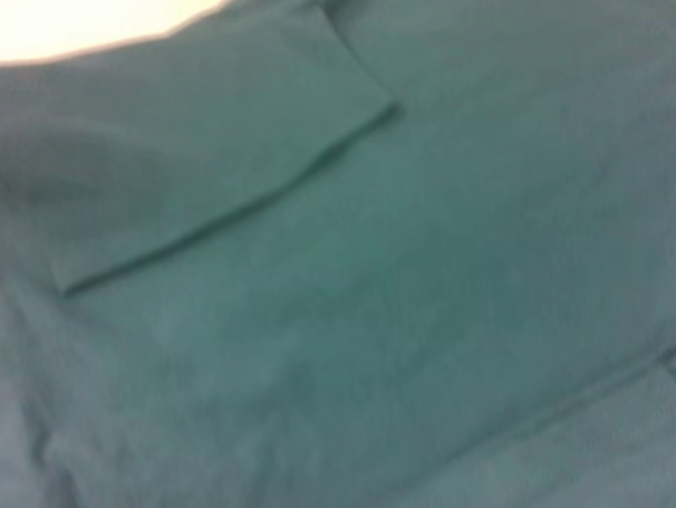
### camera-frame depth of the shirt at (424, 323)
28.7 centimetres

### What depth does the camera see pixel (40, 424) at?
27.2 centimetres

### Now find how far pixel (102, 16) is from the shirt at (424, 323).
27.3 centimetres

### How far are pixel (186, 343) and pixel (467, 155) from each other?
16.1 centimetres

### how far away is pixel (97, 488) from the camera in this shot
25.8 centimetres

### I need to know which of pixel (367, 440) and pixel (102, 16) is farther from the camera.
pixel (102, 16)

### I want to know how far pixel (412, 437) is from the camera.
26.2 centimetres

